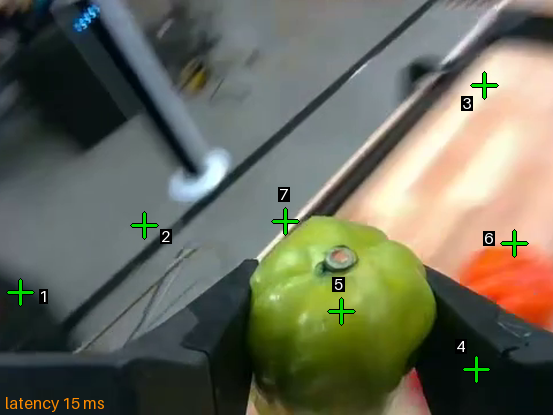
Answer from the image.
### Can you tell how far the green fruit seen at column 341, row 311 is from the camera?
7.3 cm

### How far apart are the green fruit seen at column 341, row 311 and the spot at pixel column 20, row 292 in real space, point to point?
169.8 cm

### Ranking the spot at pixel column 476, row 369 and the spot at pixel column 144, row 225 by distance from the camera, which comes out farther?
the spot at pixel column 144, row 225

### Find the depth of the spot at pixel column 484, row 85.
52.9 cm

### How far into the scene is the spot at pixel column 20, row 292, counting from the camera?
143.4 cm

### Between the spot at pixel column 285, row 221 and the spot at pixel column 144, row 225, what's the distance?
70.7 cm

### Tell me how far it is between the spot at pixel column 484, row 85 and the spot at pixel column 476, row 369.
57.6 cm

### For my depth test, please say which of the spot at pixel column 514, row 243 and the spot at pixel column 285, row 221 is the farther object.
the spot at pixel column 285, row 221

